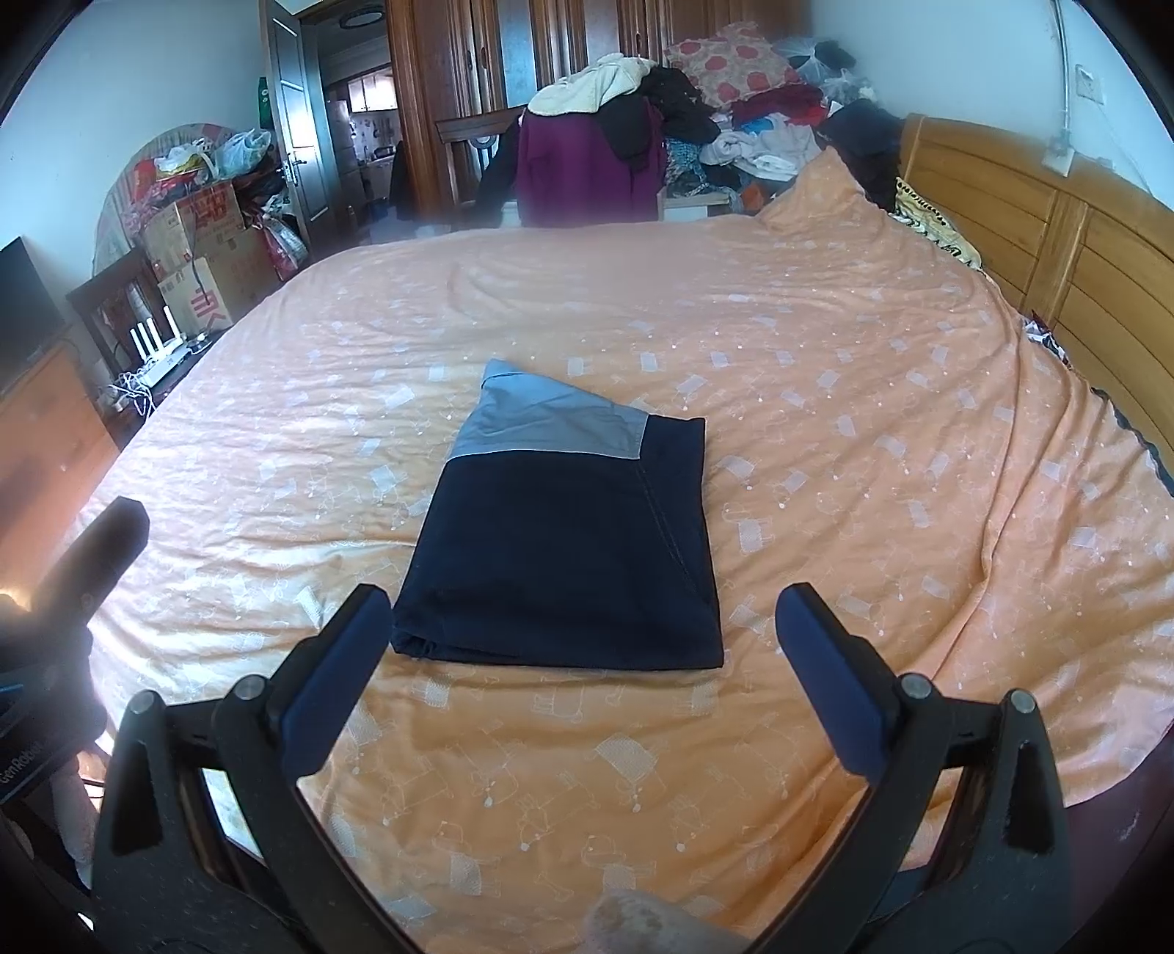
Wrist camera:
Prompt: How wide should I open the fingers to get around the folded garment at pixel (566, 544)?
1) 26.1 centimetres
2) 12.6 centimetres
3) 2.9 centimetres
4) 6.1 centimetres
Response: 1

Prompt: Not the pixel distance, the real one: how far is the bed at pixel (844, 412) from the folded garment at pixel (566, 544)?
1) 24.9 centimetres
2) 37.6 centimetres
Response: 2

